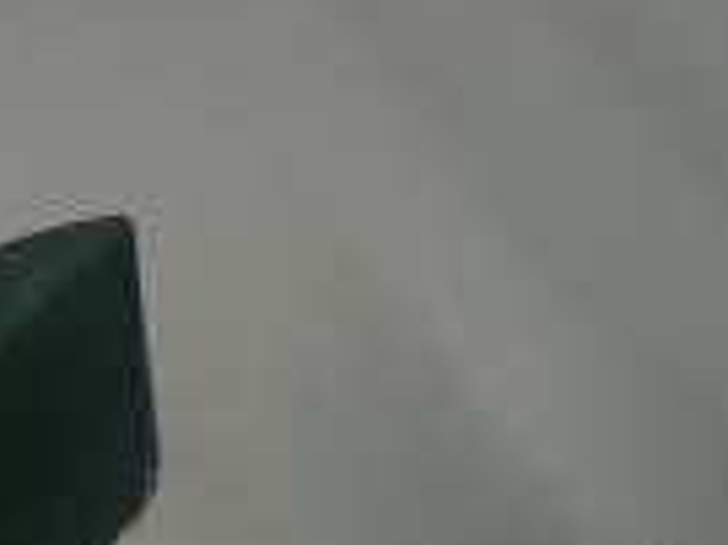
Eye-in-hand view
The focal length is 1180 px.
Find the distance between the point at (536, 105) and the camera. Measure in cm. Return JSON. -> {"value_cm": 16.7}
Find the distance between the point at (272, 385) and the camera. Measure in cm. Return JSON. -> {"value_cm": 15.6}
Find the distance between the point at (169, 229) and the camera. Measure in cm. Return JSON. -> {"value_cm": 16.9}
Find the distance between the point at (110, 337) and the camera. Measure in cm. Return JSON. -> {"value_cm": 9.2}
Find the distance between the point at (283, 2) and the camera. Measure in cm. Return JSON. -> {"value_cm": 18.2}
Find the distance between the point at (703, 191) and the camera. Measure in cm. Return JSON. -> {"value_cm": 15.6}
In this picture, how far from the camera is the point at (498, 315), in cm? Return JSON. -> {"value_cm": 15.4}
